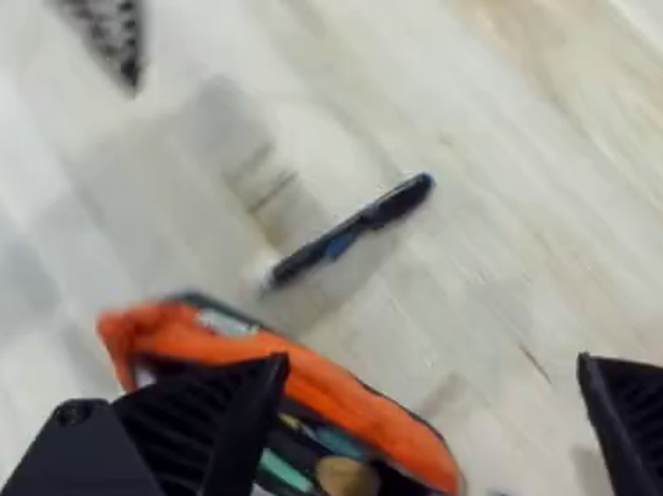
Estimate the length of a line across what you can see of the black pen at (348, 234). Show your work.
True size ~ 14.0 cm
Endpoints: (263, 288), (433, 181)
Apparent size = sqrt((433 - 263)**2 + (288 - 181)**2) = 201 px
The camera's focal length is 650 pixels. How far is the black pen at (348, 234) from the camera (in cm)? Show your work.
Distance from the camera = focal length * true size / apparent size = 650 * 14.0 / 201 = 45.3 cm
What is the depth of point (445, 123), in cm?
47.9
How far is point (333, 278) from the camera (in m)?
0.449
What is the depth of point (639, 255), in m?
0.443
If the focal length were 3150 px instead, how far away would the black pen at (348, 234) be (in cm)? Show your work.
Distance from the camera = focal length * true size / apparent size = 3150 * 14.0 / 201 = 219.4 cm
